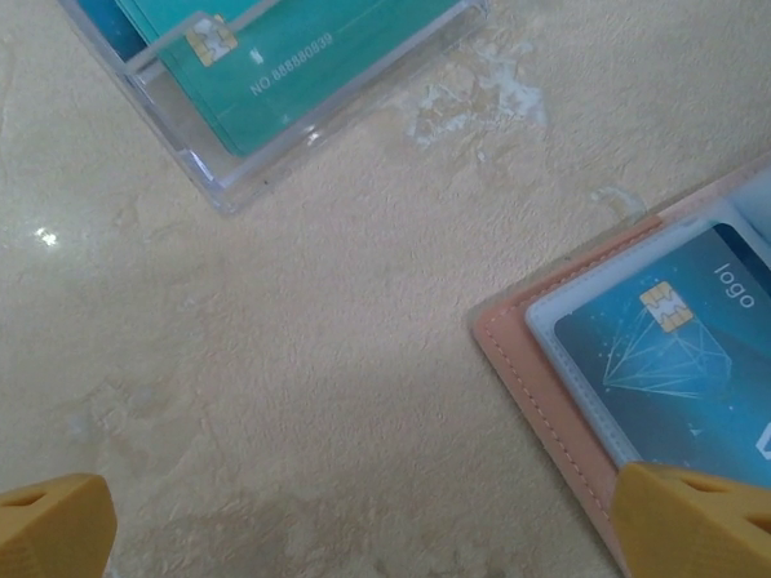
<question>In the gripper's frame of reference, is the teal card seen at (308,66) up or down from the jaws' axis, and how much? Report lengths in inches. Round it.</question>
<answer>Up 3in.</answer>
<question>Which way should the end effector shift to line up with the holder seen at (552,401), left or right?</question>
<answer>Right.</answer>
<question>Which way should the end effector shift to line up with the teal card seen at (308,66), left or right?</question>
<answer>Left.</answer>
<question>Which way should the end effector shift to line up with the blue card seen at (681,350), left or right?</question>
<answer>Right.</answer>
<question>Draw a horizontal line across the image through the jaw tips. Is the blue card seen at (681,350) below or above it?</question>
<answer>Above.</answer>
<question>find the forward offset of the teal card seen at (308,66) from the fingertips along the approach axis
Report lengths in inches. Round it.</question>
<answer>3in.</answer>
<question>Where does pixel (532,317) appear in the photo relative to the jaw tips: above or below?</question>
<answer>Above.</answer>
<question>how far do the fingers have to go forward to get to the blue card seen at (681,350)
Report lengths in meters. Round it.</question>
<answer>0.03m.</answer>
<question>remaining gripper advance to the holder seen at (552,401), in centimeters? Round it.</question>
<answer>4cm.</answer>
